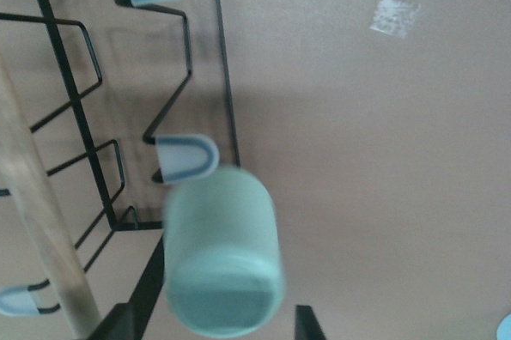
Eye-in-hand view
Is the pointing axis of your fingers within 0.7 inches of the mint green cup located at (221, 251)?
No.
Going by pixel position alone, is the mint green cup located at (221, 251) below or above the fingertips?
Above.
